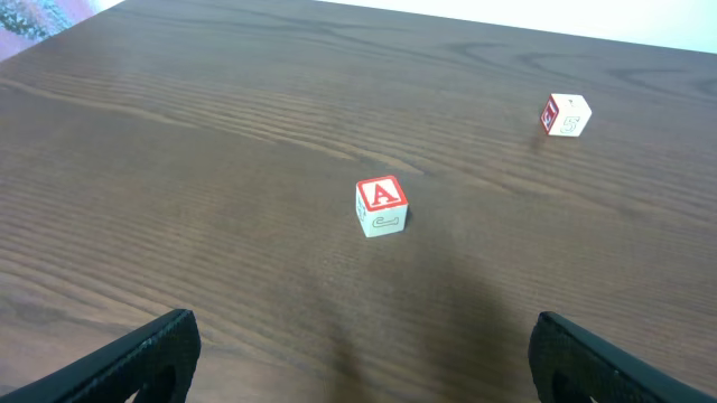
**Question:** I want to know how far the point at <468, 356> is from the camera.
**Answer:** 21.3 centimetres

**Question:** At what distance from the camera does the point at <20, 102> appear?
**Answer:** 37.2 centimetres

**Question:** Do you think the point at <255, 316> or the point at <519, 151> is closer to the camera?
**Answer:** The point at <255, 316>

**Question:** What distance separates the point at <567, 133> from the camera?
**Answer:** 35.1 centimetres

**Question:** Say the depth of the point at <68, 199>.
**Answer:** 28.5 centimetres

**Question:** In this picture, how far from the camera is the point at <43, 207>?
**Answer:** 27.9 centimetres

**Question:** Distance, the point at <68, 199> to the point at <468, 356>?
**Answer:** 31.7 centimetres

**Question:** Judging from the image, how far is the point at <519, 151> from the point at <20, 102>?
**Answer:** 50.3 centimetres

